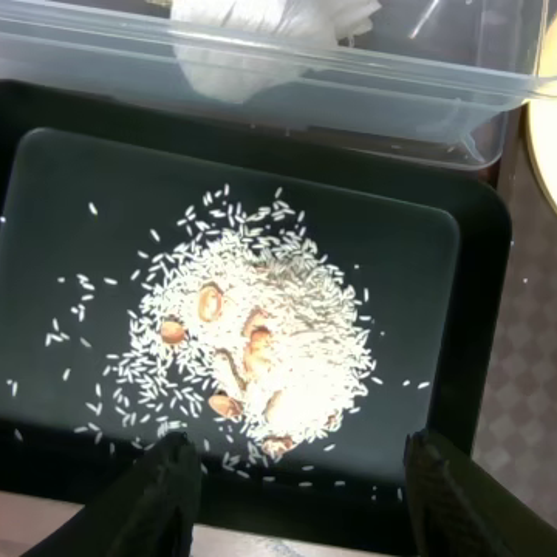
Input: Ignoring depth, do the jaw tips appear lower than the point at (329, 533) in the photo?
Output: Nope.
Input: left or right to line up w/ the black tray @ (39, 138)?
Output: From what I can see, left.
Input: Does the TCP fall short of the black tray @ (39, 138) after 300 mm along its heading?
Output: nope
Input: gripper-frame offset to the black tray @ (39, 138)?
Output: It's 137 mm to the left, 22 mm up and 202 mm forward in the gripper's frame.
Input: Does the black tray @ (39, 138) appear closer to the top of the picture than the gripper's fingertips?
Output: Yep.
